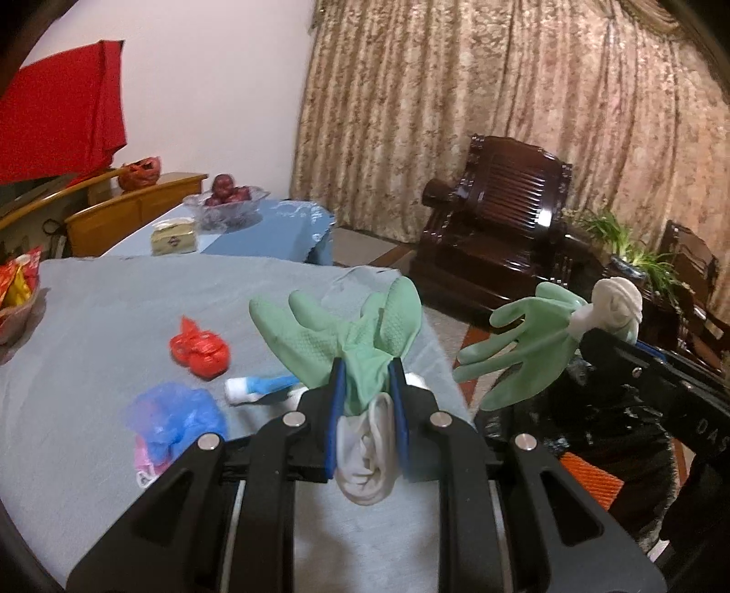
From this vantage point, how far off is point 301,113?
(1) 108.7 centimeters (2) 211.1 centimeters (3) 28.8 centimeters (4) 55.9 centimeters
(2)
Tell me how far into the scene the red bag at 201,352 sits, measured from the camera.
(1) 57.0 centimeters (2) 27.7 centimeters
(2)
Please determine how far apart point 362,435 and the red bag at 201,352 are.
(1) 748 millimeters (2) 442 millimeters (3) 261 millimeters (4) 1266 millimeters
(3)
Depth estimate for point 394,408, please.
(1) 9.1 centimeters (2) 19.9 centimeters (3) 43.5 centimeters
(1)
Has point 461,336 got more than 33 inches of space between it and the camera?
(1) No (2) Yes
(2)
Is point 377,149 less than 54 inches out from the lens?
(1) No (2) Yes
(1)
